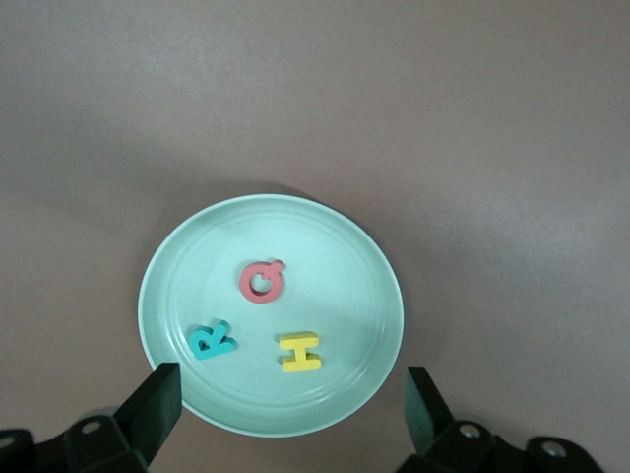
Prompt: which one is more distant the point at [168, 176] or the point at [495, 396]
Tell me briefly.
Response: The point at [495, 396], I'd say.

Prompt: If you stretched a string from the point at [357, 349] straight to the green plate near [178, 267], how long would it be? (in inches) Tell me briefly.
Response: Somewhere around 6.2 inches.

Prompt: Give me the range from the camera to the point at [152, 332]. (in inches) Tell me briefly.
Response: The depth is 11.5 inches.

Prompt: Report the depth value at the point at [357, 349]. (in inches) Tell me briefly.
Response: Estimated at 12.4 inches.

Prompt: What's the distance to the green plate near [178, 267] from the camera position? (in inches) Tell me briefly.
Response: Roughly 11.5 inches from the viewpoint.

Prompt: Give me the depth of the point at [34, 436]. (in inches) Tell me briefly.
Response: Estimated at 13.3 inches.

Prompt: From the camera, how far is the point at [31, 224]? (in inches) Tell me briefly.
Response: About 11.4 inches from the camera.

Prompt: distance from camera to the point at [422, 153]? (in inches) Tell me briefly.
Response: The depth is 11.2 inches.

